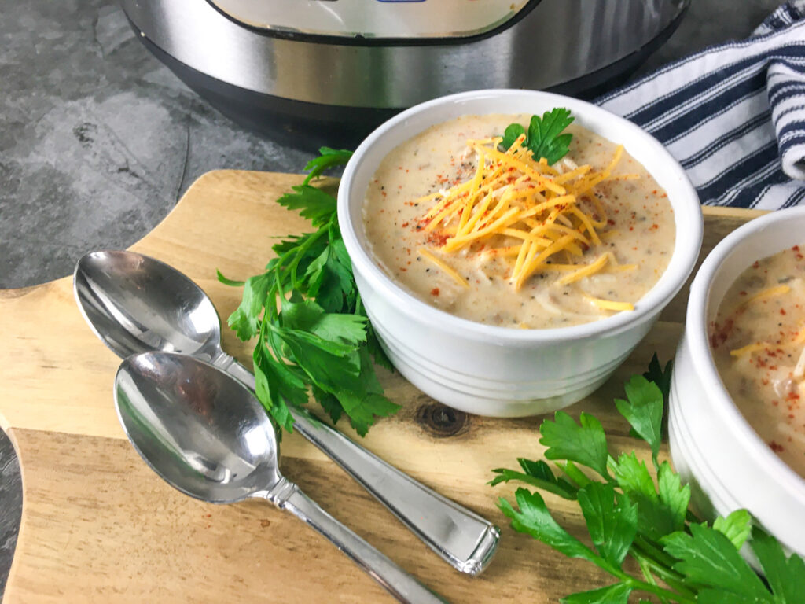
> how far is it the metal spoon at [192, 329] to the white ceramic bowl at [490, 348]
4.6 in.
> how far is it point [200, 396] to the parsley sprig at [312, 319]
1.7 in.
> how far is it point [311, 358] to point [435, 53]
5.7 in.
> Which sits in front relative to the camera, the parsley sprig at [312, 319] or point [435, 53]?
The parsley sprig at [312, 319].
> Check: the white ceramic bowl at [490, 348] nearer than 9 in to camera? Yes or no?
No.
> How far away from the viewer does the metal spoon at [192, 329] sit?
15.0 in.
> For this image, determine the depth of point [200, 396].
13.8 in.
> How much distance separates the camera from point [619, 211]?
13.9 in.
